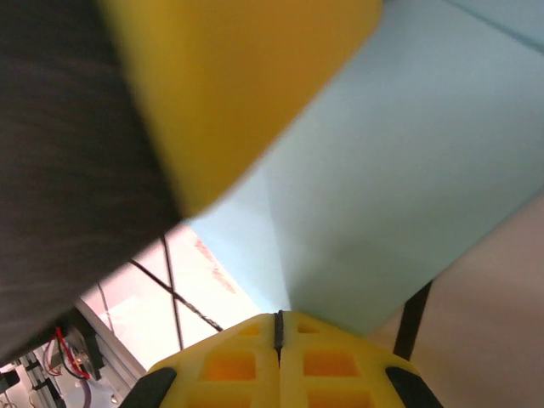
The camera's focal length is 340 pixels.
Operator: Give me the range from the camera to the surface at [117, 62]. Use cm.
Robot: Approx. 2.5 centimeters.
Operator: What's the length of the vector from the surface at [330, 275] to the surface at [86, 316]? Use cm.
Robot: Approx. 30.1 centimeters.
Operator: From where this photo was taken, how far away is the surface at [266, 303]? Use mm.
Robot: Approx. 109 millimeters.
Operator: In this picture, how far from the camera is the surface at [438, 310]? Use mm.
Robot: Approx. 69 millimeters.
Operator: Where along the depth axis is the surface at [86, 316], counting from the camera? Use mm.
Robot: Approx. 307 millimeters.
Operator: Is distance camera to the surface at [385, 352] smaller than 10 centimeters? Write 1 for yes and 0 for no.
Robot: 1
